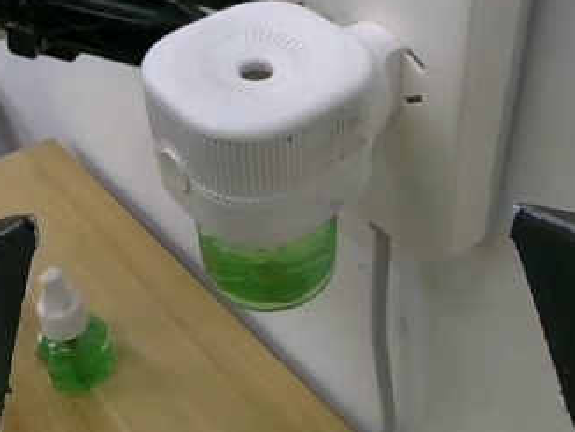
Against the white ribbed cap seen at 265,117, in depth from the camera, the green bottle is farther.
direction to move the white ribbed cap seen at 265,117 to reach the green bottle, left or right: left
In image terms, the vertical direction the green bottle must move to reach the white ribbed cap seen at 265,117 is up.
